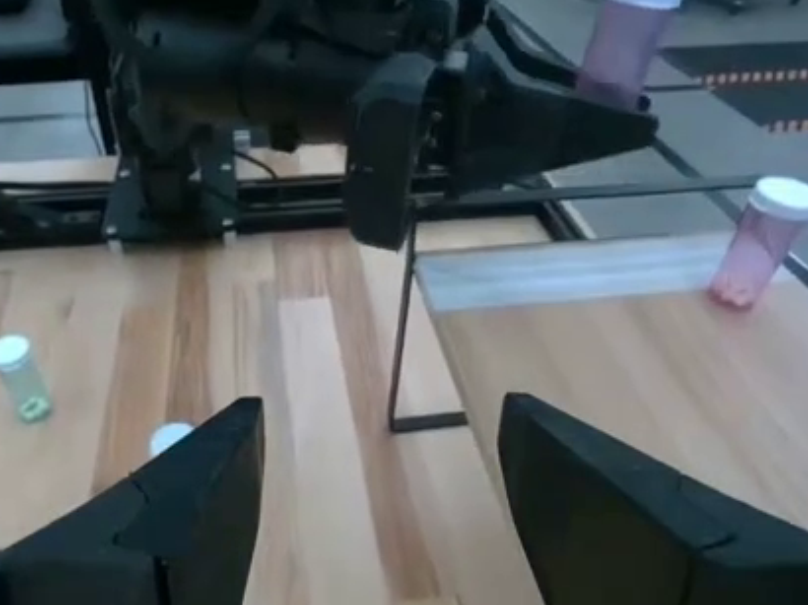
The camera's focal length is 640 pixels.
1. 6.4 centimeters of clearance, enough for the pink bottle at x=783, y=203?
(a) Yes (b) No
(a)
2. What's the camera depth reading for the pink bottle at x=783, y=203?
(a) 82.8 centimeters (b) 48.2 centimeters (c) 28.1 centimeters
(c)
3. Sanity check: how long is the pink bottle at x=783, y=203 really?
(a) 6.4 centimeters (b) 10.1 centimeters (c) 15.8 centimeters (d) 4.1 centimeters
(a)
